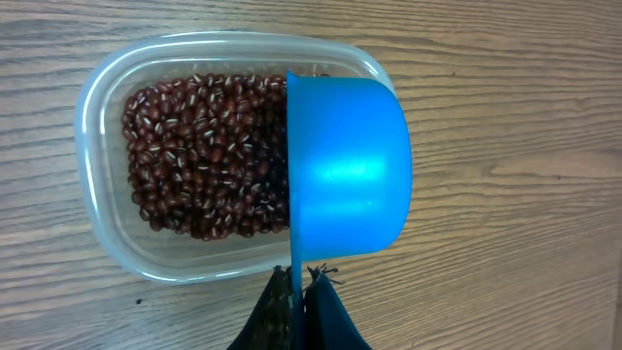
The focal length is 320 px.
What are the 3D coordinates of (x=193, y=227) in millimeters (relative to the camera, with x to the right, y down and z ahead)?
(-63, 29, 173)

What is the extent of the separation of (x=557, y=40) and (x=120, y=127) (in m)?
0.41

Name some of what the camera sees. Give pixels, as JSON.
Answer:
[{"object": "blue scoop", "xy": [345, 166]}, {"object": "clear plastic tub", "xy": [97, 203]}]

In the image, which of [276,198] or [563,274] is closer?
[276,198]

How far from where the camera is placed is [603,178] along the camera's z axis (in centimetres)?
38.8

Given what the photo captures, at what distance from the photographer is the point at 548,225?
36.2cm

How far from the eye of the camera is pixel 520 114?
0.32 metres

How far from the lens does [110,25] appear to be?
18.7 cm

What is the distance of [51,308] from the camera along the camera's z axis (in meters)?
0.20

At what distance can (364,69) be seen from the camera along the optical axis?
173mm

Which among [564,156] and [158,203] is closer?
[158,203]

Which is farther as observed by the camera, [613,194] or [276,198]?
[613,194]

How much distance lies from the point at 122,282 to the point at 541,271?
433 mm

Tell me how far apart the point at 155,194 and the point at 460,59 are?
27.5cm

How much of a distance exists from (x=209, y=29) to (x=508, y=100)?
288 mm

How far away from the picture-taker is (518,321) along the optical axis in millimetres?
367

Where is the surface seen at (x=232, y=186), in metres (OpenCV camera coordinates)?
(-0.041, 0.007, 0.172)

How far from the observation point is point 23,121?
178 millimetres
